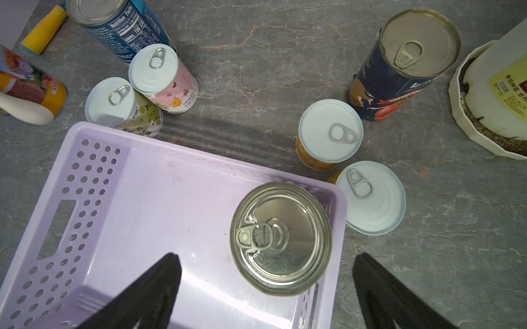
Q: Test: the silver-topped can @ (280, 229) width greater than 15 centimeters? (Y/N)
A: N
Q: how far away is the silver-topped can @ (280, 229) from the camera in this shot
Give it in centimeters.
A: 15.7 centimeters
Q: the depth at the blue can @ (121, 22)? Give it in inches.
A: 9.0 inches
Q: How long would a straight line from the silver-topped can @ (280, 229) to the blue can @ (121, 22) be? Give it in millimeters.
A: 297 millimeters
